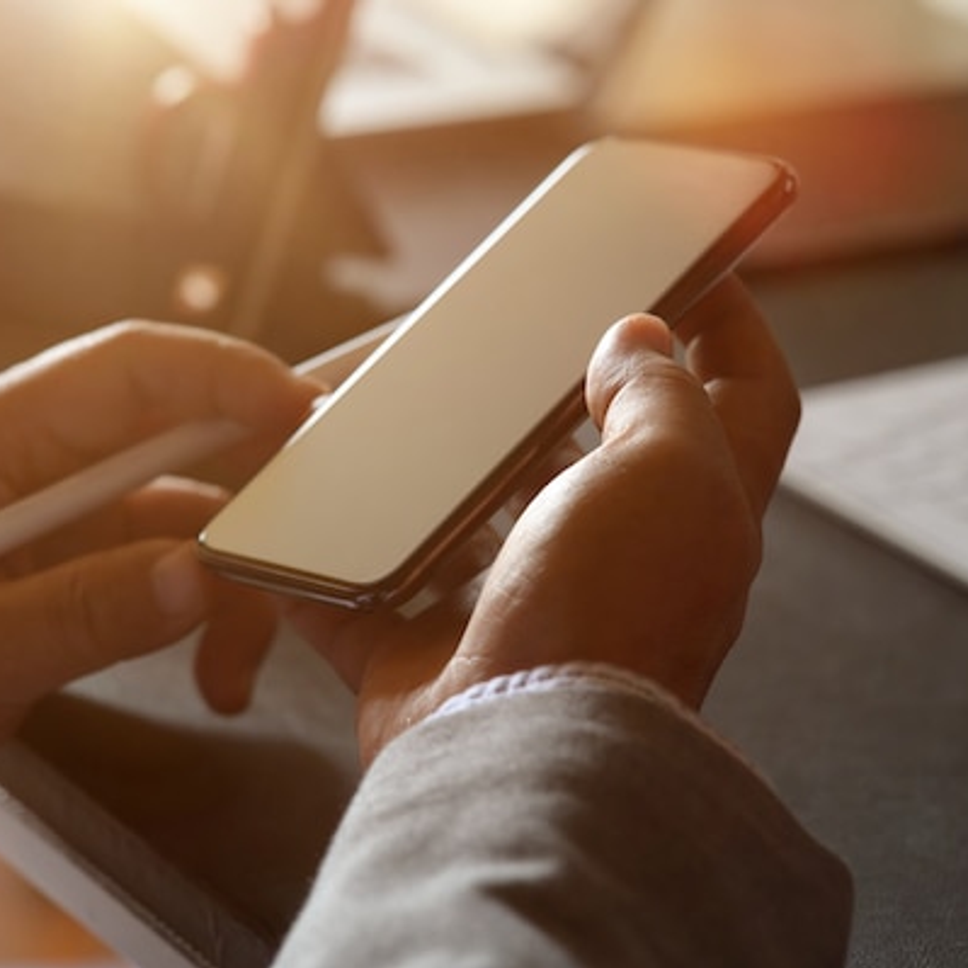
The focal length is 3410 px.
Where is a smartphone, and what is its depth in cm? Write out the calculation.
Pixel: (491, 372)
Edge pixels: (248, 581), (743, 154)
Apparent size = √((743 - 248)² + (581 - 154)²) = 654 px
Actual size ≈ 12.9 cm
Distance from the camera = focal length · actual size / apparent size = 3410 · 12.9 / 654 = 67.3 cm
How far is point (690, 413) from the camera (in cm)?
59.8
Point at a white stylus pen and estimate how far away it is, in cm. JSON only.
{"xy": [132, 467], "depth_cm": 69.5}
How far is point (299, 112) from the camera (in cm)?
86.6
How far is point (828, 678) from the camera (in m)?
0.734
